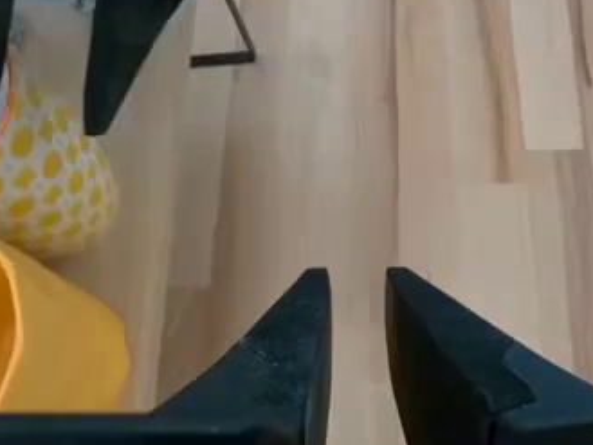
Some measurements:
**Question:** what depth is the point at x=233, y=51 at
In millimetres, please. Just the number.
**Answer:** 506

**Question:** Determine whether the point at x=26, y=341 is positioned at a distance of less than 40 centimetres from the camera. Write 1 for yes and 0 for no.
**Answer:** 1

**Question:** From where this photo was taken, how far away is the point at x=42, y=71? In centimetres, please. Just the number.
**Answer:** 34.7

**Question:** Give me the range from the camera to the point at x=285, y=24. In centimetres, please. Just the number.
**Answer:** 50.5

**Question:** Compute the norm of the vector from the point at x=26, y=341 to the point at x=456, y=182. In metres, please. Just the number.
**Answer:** 0.324

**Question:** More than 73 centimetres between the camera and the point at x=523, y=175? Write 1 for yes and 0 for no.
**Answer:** 0

